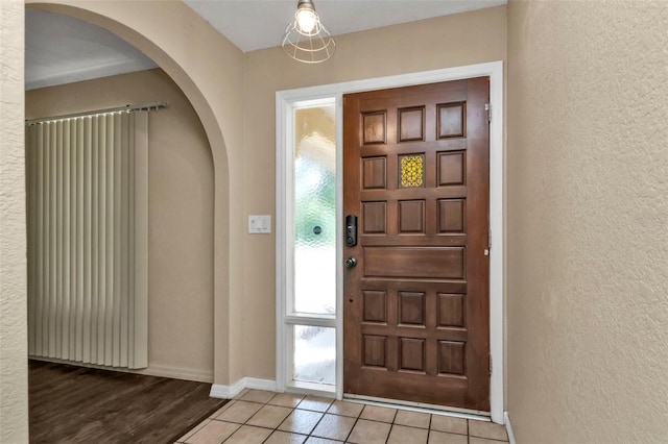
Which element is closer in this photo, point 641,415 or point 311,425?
point 641,415

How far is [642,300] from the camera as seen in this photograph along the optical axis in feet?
1.86

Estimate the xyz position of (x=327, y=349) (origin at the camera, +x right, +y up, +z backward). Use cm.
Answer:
(-5, -93, -258)

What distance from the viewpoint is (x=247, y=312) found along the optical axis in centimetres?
272

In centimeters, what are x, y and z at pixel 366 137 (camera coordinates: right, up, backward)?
(23, 58, -244)

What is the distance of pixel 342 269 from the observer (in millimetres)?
2473

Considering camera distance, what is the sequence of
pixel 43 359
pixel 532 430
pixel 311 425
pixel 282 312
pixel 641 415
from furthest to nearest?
pixel 43 359 > pixel 282 312 > pixel 311 425 > pixel 532 430 > pixel 641 415

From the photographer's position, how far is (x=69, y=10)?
1596 mm

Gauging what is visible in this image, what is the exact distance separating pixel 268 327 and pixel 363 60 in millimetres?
2040

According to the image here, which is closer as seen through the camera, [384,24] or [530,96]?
[530,96]

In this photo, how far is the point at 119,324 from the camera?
2.92 m

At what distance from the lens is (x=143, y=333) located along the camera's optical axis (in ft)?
9.53

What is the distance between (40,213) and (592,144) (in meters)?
4.03

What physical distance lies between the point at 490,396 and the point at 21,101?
2622mm

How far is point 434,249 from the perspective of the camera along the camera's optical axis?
7.50 feet

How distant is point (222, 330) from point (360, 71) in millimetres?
2091

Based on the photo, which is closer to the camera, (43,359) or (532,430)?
(532,430)

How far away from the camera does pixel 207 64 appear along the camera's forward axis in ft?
7.88

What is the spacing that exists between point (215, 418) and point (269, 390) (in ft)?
1.53

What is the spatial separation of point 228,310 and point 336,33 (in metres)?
2.12

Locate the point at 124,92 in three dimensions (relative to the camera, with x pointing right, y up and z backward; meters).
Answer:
(-1.80, 1.12, -3.05)

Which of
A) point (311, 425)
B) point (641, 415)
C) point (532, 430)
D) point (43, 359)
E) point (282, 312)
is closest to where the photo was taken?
point (641, 415)

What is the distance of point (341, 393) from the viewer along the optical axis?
2430mm
